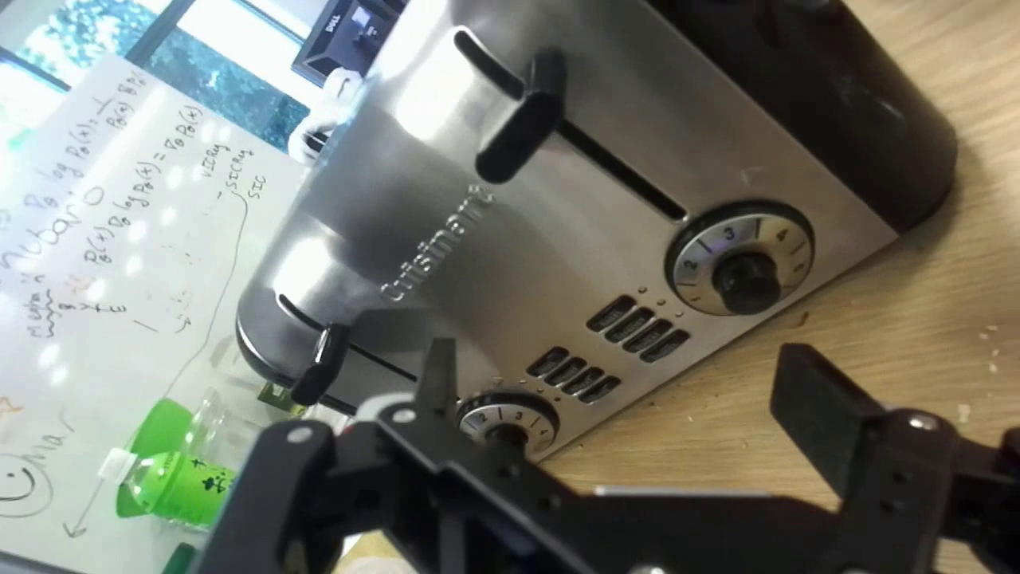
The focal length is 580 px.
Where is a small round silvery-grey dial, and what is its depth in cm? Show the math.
Location: (742, 256)
Edges: (668, 262), (813, 257)
Size in pixels = sqrt((813 - 668)^2 + (262 - 257)^2) = 145 px
True size: about 4.8 cm
Depth = focal length * true size / size in pixels = 580 * 4.8 / 145 = 19.2 cm
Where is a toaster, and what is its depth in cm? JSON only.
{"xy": [610, 170], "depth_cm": 18.5}
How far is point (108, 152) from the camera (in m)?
0.85
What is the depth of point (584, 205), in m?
0.20
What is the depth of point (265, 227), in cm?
93.8
